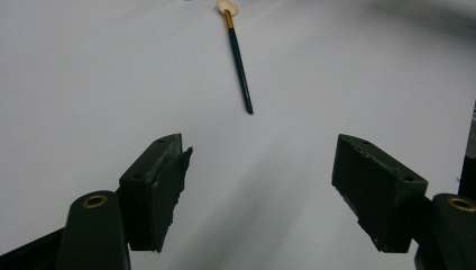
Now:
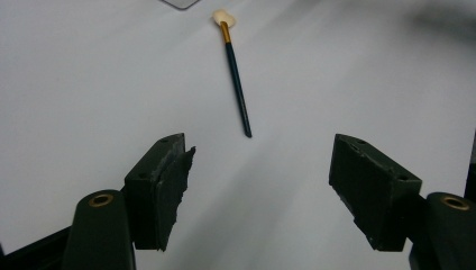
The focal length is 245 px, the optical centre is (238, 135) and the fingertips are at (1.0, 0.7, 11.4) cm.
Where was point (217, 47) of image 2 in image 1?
[220, 34]
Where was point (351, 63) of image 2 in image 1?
[354, 55]
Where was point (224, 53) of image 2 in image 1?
[227, 39]
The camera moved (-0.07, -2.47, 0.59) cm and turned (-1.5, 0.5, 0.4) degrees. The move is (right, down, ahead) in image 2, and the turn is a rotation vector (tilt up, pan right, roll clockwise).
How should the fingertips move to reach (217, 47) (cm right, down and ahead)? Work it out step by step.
Match in image 1: (220, 34)
Lens distortion: small
With the camera's turn undone = (220, 34) rotated by (1.5, -0.5, -0.4) degrees = (217, 26)
Shift in y = 26 - 47 = -21 px
Pixels from centre = 26 - 135 = -109 px
Depth = (focal length · move down - pixels from centre · move ahead) / shift = (245 · (-2.47) - (-109) · 0.59) / (-21) = (-605.15 - (-64.31)) / (-21) = -540.84 / (-21) = 25.8 cm
Right of the camera = (x - centre x) · depth / focal length = (217 - 238) · 25.8 / 245 = -2.2 cm
Down from the camera = (y - centre y) · depth / focal length = (47 - 135) · 25.8 / 245 = -9.3 cm
From the fingertips = (right, down, depth) - fingertips = (-2.2, -9.3, 25.8) - (1.0, 0.7, 11.4) = (-3.2, -10.0, 14.4) cm
Between the fingers? no
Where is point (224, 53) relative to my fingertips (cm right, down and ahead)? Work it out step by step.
Match in image 1: (227, 39)
Lens distortion: small
With the camera's turn undone = (227, 39) rotated by (1.5, -0.5, -0.4) degrees = (224, 32)
Shift in y = 32 - 53 = -21 px
Pixels from centre = 32 - 135 = -103 px
Depth = (focal length · move down - pixels from centre · move ahead) / shift = (245 · (-2.47) - (-103) · 0.59) / (-21) = (-605.15 - (-60.77)) / (-21) = -544.38 / (-21) = 25.9 cm
Right of the camera = (x - centre x) · depth / focal length = (224 - 238) · 25.9 / 245 = -1.5 cm
Down from the camera = (y - centre y) · depth / focal length = (53 - 135) · 25.9 / 245 = -8.7 cm
From the fingertips = (right, down, depth) - fingertips = (-1.5, -8.7, 25.9) - (1.0, 0.7, 11.4) = (-2.5, -9.4, 14.5) cm
Between the fingers? no
